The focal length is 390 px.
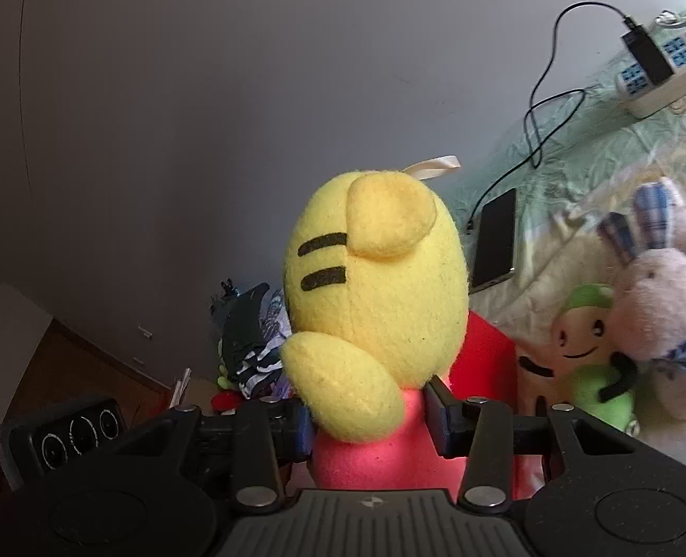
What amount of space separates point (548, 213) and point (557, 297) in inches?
5.46

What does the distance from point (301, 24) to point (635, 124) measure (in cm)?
54.7

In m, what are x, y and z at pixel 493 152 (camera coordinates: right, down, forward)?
(0.277, -0.239, 0.671)

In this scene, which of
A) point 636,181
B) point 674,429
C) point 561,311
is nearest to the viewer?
point 674,429

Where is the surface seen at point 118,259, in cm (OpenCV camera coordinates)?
(-82.6, -7.4, 127.1)

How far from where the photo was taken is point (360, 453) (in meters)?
0.11

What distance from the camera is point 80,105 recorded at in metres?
0.79

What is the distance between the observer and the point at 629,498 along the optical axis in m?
0.04

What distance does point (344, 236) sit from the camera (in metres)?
0.12

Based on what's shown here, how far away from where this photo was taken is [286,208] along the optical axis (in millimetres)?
909

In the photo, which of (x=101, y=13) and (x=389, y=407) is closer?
(x=389, y=407)

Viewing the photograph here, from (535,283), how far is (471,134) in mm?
366

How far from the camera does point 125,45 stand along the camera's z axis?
2.123 ft

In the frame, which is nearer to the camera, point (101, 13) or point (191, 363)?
point (101, 13)

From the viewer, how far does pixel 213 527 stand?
48 mm

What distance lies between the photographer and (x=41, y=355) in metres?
2.17

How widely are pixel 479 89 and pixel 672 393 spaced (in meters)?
0.57

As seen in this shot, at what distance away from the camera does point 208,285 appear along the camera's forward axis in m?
1.23

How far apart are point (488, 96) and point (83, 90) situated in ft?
3.09

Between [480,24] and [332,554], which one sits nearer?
[332,554]

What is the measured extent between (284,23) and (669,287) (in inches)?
26.70

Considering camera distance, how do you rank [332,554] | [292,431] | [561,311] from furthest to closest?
[561,311] > [292,431] > [332,554]

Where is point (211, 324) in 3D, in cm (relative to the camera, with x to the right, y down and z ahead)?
(-50.0, 17.2, 142.6)
